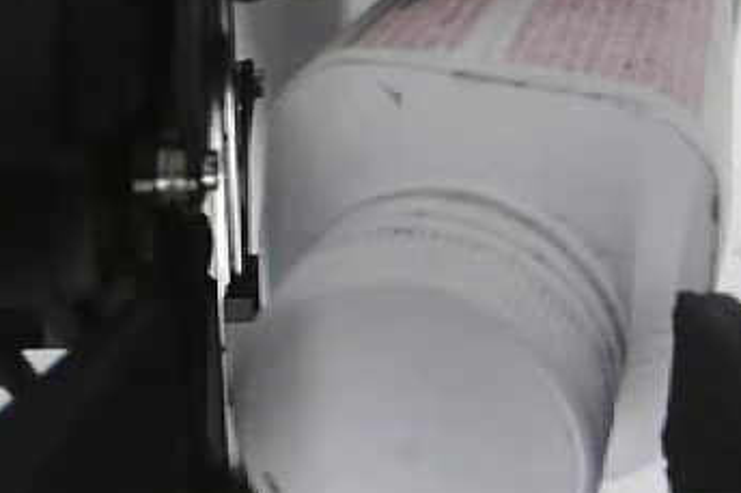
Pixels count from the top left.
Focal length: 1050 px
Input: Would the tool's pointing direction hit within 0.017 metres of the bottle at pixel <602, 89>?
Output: No
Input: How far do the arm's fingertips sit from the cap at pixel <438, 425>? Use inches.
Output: roughly 0.8 inches
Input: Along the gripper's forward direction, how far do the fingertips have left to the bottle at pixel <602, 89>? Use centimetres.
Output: 1.0 centimetres.
